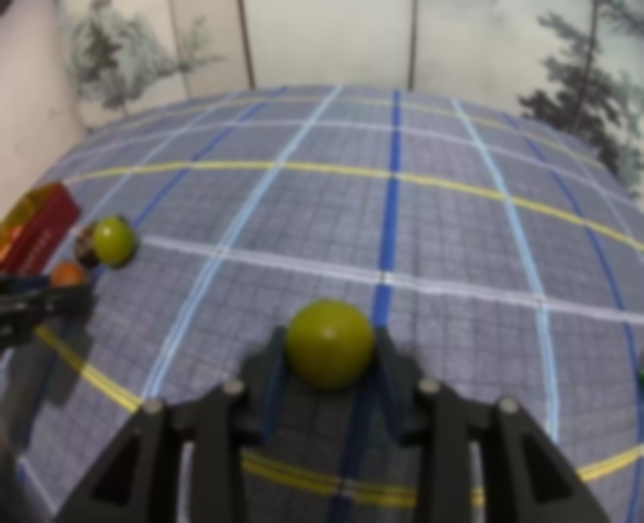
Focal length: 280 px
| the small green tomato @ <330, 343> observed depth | 9.4 centimetres |
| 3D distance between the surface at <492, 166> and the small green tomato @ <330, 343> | 25.3 centimetres |
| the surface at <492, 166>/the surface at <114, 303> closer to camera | the surface at <114, 303> |
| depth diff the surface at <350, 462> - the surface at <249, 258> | -7.6 centimetres |
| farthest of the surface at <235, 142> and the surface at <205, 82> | the surface at <205, 82> |
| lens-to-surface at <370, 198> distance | 19.7 centimetres |
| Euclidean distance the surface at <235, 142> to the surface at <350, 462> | 31.3 centimetres |
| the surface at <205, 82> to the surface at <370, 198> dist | 106.6 centimetres |
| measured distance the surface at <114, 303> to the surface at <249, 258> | 10.4 centimetres |
